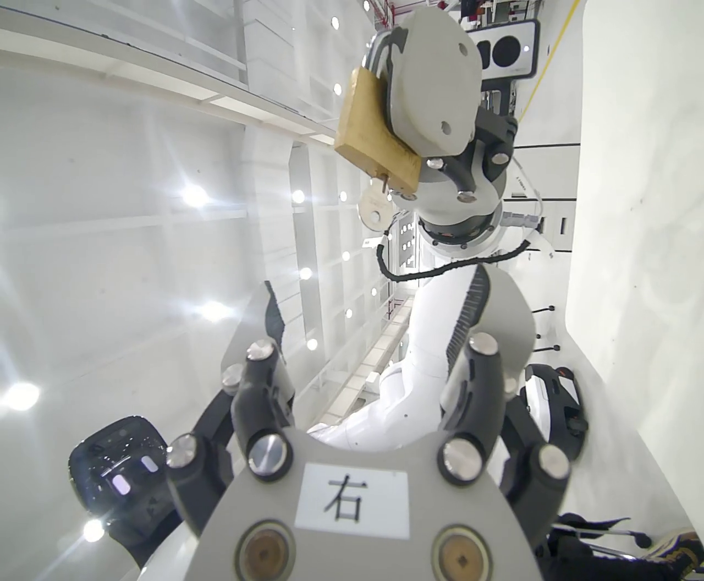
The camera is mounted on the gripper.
I need the actual distance from pixel [212, 18] to pixel [123, 126], not the on-screen one. (in m) Digits only.
1.7

Distance from camera to pixel [123, 126] minus distance to pixel [215, 455]: what is it (m)? Digits only.
2.4

How far away from the viewer does pixel [200, 188] sit (m)? Digits only.
3.2

Camera-to-pixel [212, 18] range (m)? Digits only.
2.8

